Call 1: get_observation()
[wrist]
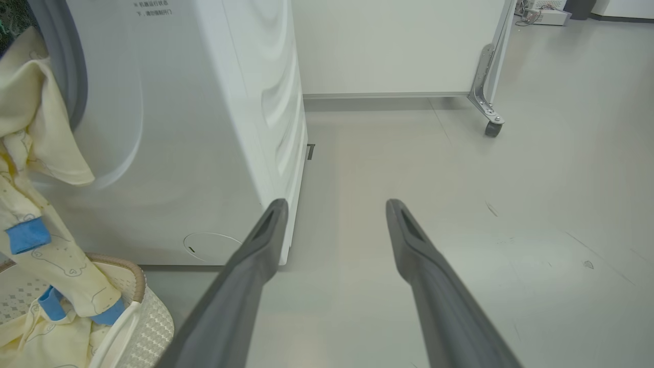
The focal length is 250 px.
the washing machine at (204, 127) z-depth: 22 cm.
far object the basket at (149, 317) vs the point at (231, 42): The basket at (149, 317).
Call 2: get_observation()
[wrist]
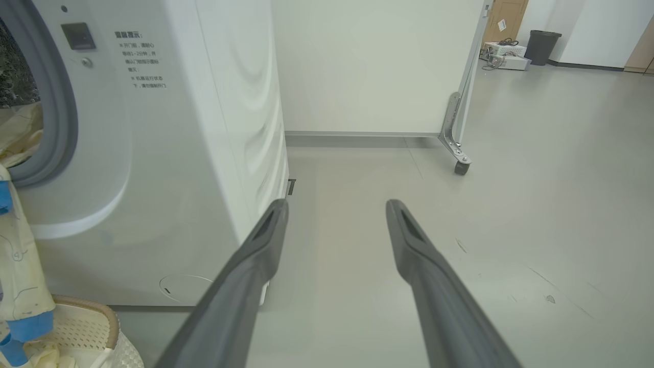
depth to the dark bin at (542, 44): 234 cm.
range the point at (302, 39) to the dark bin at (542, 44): 296 cm.
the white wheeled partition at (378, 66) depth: 67 cm.
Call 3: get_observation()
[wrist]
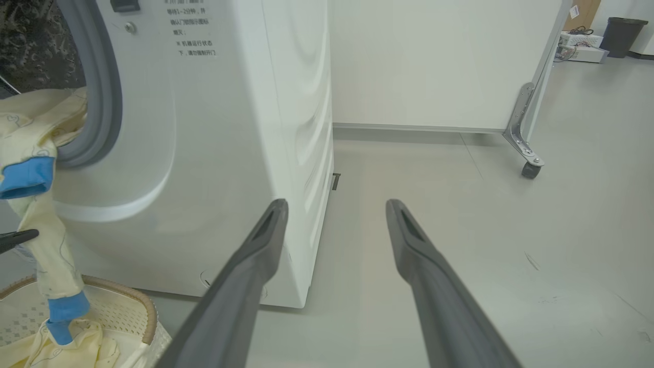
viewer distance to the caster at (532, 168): 61 cm.
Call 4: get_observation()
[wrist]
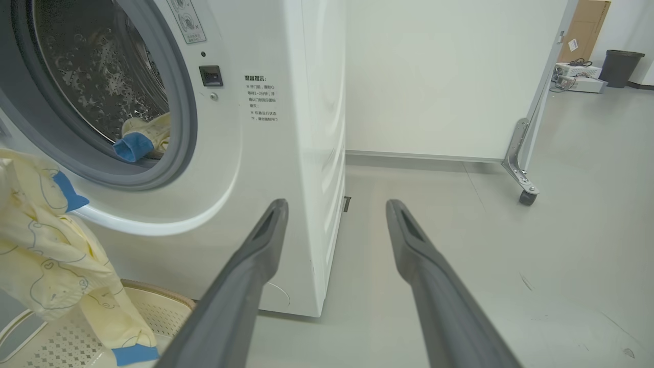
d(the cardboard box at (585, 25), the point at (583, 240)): 283 cm.
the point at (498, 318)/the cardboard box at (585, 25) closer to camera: The point at (498, 318).
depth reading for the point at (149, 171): 30 cm.
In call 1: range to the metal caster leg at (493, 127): 66 cm.
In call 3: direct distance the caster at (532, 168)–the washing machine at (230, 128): 72 cm.
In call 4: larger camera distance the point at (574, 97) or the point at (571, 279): The point at (574, 97).
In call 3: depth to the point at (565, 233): 48 cm.
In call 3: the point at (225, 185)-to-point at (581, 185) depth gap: 37 cm.
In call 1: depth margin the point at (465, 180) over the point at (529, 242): 13 cm.
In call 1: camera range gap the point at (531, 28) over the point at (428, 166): 120 cm.
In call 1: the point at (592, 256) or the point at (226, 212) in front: The point at (226, 212).
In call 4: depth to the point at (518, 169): 74 cm.
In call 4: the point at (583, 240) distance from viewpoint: 56 cm.
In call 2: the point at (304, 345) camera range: 37 cm.
